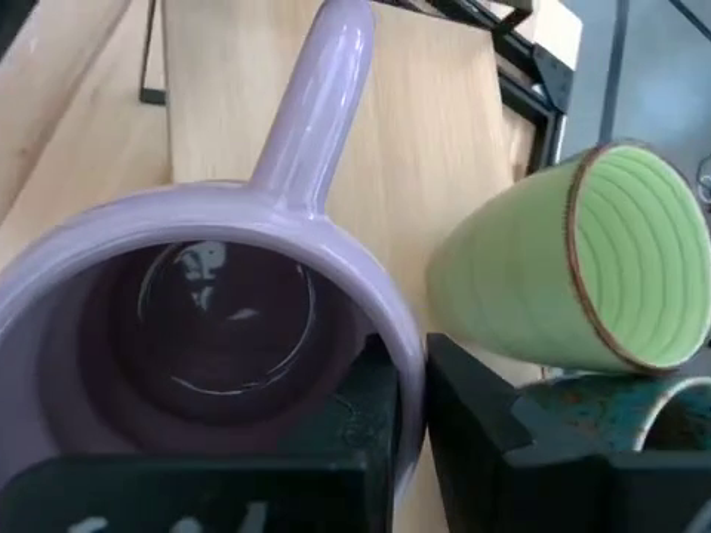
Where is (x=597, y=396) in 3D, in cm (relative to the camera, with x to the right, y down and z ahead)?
(8.6, 4.6, 16.6)

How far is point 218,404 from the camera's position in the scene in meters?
0.140

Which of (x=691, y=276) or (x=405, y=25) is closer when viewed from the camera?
(x=691, y=276)

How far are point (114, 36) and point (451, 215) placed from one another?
27.8 cm

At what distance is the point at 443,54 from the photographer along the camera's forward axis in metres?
0.285

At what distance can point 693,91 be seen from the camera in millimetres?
2304

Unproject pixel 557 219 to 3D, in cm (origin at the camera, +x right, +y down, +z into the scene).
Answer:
(6.7, -1.5, 15.7)

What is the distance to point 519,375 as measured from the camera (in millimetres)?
264

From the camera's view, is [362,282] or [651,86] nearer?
[362,282]

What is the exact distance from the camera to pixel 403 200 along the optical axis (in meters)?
0.255

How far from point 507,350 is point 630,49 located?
8.101 feet

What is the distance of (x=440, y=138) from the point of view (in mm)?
273

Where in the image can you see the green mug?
[594, 267]

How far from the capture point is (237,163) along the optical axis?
0.219 meters

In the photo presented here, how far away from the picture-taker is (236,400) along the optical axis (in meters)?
0.140

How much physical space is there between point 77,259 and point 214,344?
0.063 m

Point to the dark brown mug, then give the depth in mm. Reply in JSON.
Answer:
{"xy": [691, 419], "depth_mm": 184}

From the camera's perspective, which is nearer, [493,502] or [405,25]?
[493,502]

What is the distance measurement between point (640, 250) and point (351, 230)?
12.7 cm
